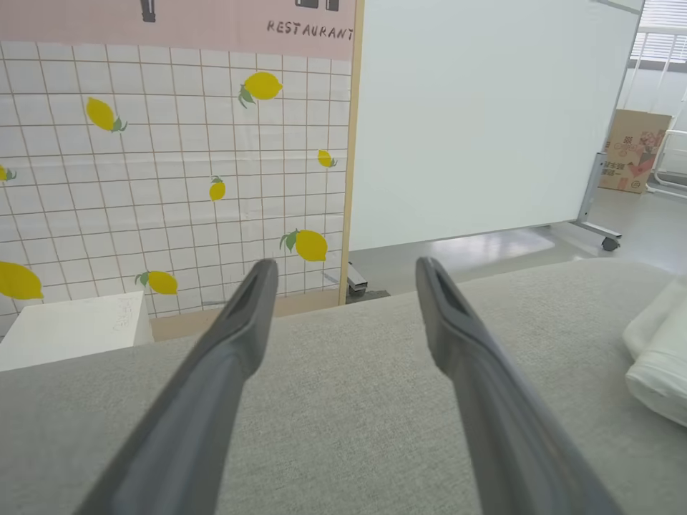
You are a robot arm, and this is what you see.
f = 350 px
(1) What's the z-distance of the lemon-print tiled wall near (90, 178) from the camera?
A. 12.5 inches B. 23.3 inches
Solution: B.
(2) Estimate the real-world distance between the spot at (524, 246) and the lemon-print tiled wall near (90, 178).
A. 54.3 inches B. 30.5 inches
Solution: A.
(3) How much farther from the viewer is the spot at (524, 246) than the white box near (69, 328)?
A. 141.4 inches B. 65.5 inches C. 30.3 inches
Solution: C.
(4) Guess how far the spot at (157, 226) is from the lens.
A. 43.9 inches B. 26.4 inches C. 73.0 inches D. 15.8 inches
Solution: B.
